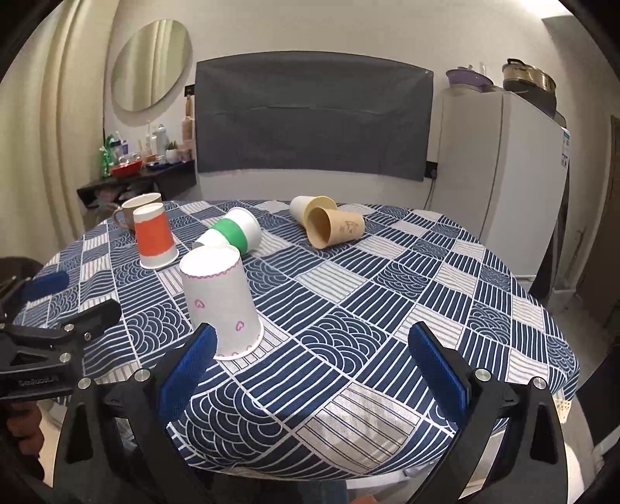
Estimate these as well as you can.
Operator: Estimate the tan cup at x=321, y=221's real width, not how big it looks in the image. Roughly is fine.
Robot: Roughly 2 inches
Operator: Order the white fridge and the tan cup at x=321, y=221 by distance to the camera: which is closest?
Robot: The tan cup
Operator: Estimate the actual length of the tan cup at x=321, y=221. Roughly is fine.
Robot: Roughly 4 inches
